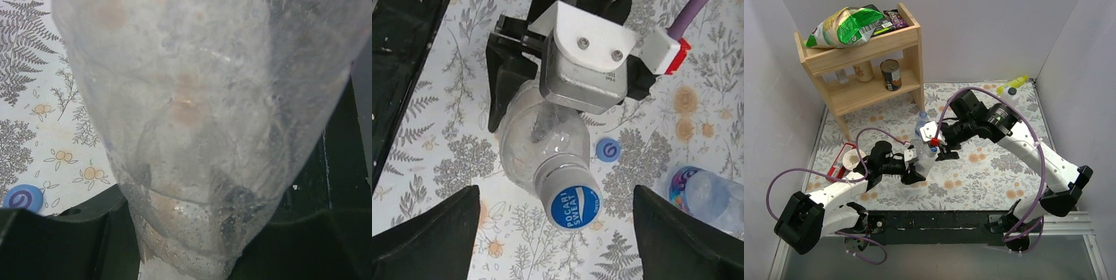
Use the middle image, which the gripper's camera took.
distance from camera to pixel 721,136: 51.1 centimeters
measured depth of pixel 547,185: 17.4 centimeters
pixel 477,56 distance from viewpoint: 42.4 centimeters
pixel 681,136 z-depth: 49.3 centimeters
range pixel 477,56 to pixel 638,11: 22.6 centimeters
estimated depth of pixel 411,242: 8.5 centimeters
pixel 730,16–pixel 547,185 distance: 47.5 centimeters
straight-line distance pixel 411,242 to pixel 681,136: 46.0 centimeters
